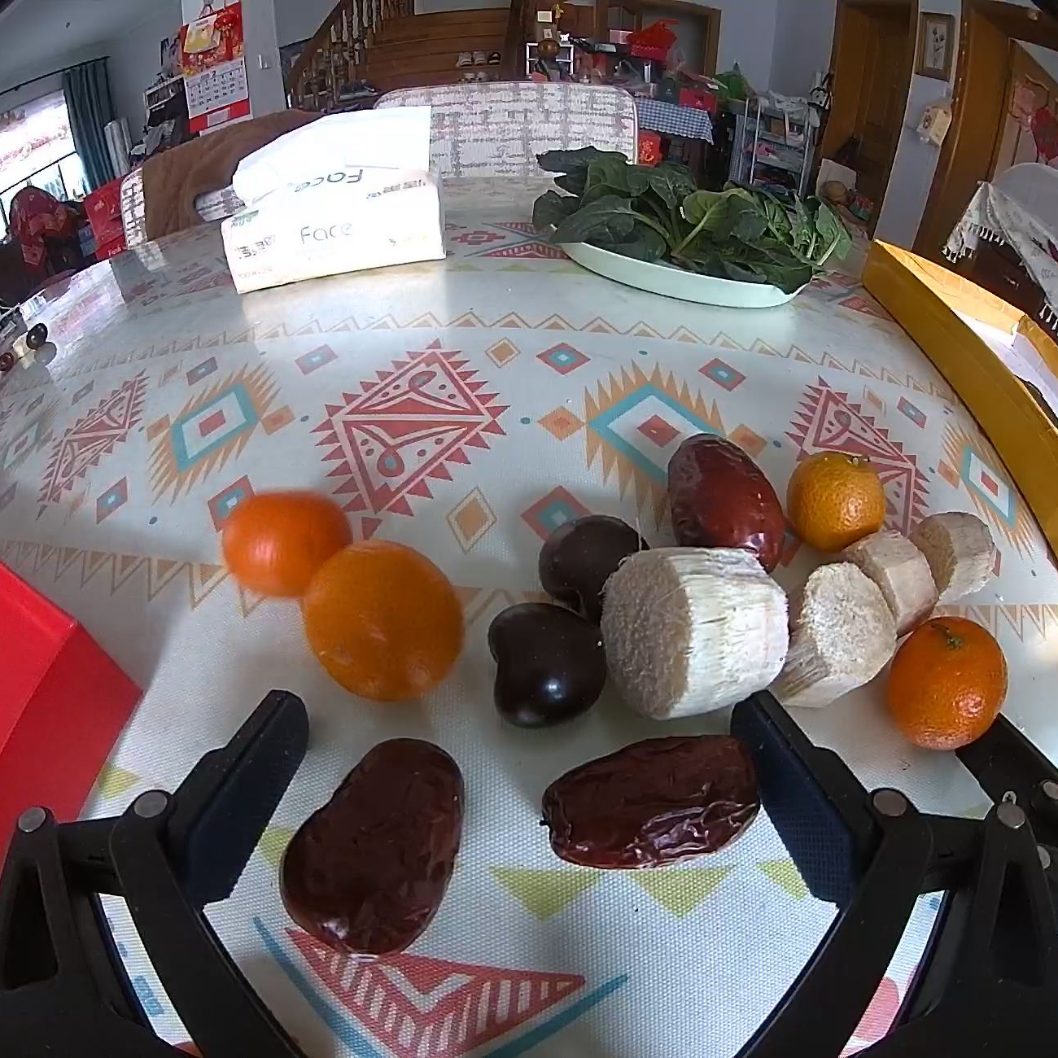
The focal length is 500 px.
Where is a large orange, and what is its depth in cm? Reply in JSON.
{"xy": [384, 615], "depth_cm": 9.3}
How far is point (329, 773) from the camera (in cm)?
10.4
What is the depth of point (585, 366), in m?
0.197
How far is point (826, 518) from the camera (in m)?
0.124
